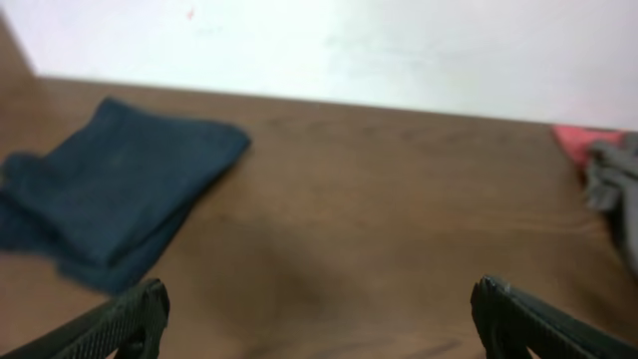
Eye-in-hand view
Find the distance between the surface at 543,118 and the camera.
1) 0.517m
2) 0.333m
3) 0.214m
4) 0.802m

4

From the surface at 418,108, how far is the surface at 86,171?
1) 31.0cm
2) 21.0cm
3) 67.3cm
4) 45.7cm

3

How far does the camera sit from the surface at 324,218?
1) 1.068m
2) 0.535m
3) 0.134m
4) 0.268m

2

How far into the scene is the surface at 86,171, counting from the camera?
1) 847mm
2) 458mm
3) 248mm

2

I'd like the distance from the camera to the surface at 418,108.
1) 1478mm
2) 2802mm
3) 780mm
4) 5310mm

3

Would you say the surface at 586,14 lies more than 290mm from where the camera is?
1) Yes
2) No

1

